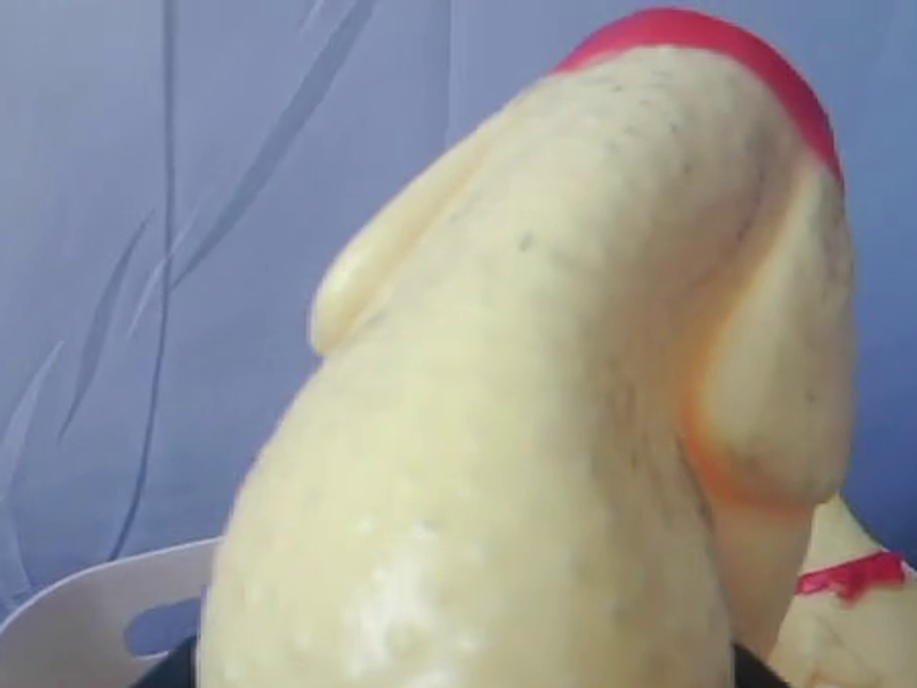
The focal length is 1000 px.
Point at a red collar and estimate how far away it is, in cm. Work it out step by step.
Location: (855, 577)
Edge pixels: (807, 594), (904, 564)
Apparent size = √((904 − 807)² + (594 − 564)²) = 102 px
True size ≈ 3.7 cm
Depth = focal length × true size ÷ apparent size = 1000 × 3.7 ÷ 102 = 36.3 cm
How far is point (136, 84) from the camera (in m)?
0.439
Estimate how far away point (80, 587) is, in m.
0.384
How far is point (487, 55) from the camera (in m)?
0.485
